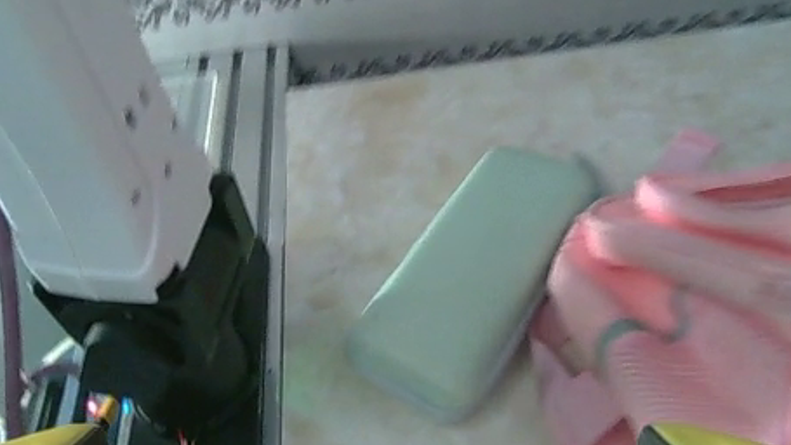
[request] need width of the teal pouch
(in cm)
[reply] about 7.6 centimeters
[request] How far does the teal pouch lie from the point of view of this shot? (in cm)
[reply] about 35.9 centimeters
